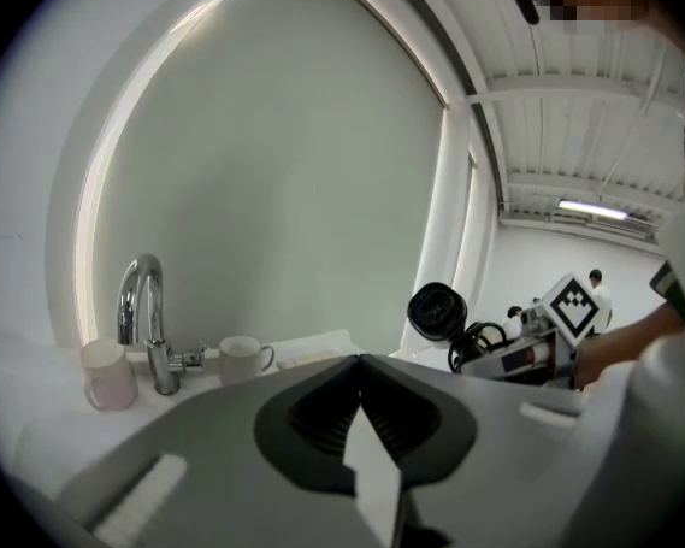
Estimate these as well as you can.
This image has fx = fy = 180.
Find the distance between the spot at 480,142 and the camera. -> ~1383 millimetres
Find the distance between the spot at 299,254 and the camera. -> ~646 millimetres
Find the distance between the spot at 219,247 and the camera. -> ~457 millimetres
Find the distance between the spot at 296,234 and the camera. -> ~621 millimetres
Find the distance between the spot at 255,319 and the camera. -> ~579 millimetres
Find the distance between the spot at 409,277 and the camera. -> ~1205 millimetres
